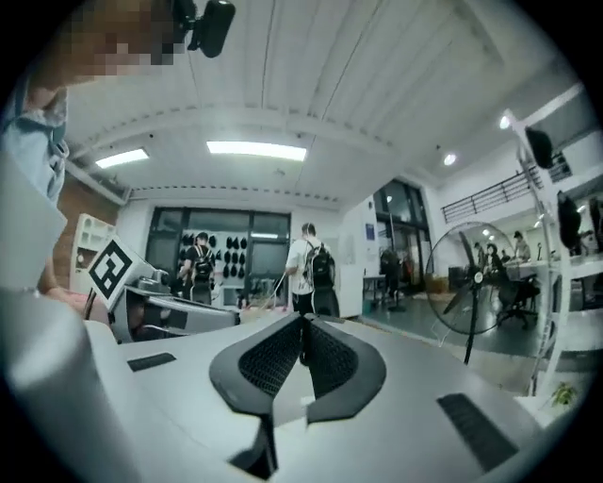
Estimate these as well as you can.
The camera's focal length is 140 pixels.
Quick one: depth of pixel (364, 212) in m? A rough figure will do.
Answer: 3.7
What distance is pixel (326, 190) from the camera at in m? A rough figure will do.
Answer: 3.0
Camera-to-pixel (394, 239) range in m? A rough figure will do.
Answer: 4.2
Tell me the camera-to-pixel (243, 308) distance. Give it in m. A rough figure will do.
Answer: 2.6
